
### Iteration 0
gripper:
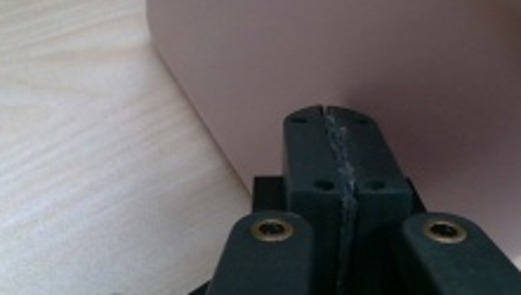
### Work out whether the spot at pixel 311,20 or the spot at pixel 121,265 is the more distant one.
Of the spot at pixel 311,20 and the spot at pixel 121,265, the one farther from the camera is the spot at pixel 121,265.

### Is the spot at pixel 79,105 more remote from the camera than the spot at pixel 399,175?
yes


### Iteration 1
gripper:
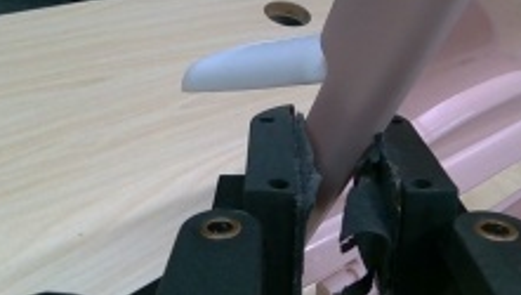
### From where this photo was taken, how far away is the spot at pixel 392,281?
The distance from the camera to the spot at pixel 392,281 comes out to 3.2 inches.

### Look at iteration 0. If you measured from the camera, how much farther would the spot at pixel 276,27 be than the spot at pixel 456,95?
The camera's distance to the spot at pixel 276,27 is greater than its distance to the spot at pixel 456,95 by 1.3 inches.

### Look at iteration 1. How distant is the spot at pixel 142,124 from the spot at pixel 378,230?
As the crow flies, the spot at pixel 378,230 to the spot at pixel 142,124 is 12.6 inches.

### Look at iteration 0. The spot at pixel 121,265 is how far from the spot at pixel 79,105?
A straight line from the spot at pixel 79,105 to the spot at pixel 121,265 would be 2.5 inches long.

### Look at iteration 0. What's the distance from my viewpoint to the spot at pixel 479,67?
The spot at pixel 479,67 is at a depth of 2.8 inches.

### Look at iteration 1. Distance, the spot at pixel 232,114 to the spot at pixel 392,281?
The segment joining the spot at pixel 232,114 and the spot at pixel 392,281 has a length of 13.0 inches.

